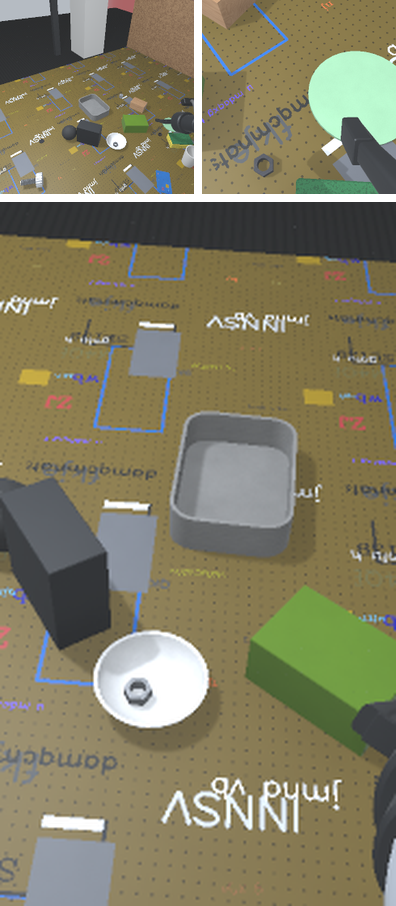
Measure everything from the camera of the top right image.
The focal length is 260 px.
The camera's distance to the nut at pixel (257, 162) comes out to 227 millimetres.
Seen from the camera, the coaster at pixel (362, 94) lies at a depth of 256 millimetres.
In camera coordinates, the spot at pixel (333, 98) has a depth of 255 millimetres.
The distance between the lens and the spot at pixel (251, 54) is 279 millimetres.
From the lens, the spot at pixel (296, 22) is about 296 millimetres away.
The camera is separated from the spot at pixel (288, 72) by 270 millimetres.
